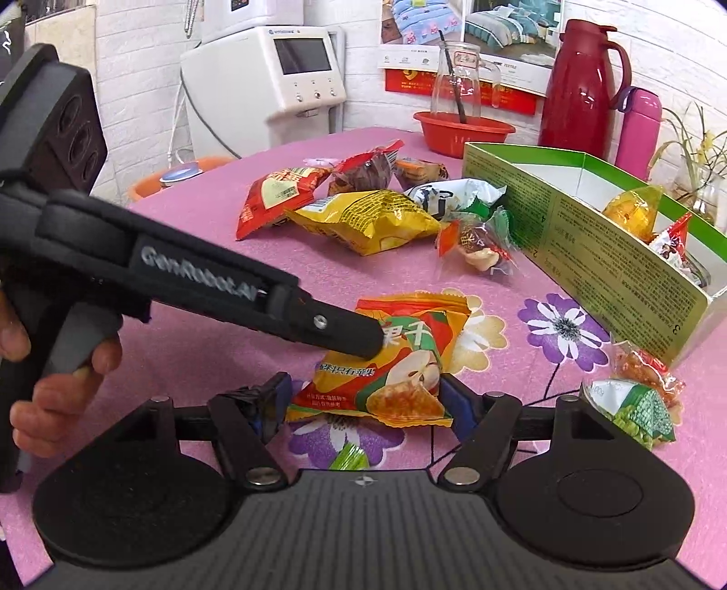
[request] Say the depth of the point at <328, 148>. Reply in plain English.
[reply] The depth of the point at <328, 148> is 568 mm.
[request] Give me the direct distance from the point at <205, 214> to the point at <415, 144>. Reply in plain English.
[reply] The estimated distance from the point at <415, 144> to the point at <205, 214> is 425 mm.
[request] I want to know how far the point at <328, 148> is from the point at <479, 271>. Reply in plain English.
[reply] The real-world distance between the point at <328, 148> and the point at <479, 271> is approximately 431 mm.
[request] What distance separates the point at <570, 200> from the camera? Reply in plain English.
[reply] The point at <570, 200> lies at roughly 202 mm from the camera.
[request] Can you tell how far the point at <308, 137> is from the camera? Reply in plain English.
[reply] Along the camera's viewing axis, the point at <308, 137> is 789 mm out.
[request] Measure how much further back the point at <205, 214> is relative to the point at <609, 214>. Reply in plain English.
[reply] How much farther the point at <205, 214> is than the point at <609, 214> from the camera: 131 mm.
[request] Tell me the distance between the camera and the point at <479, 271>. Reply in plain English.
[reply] Looking through the camera, the point at <479, 271> is about 249 mm away.
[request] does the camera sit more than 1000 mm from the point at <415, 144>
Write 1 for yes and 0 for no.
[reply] 0
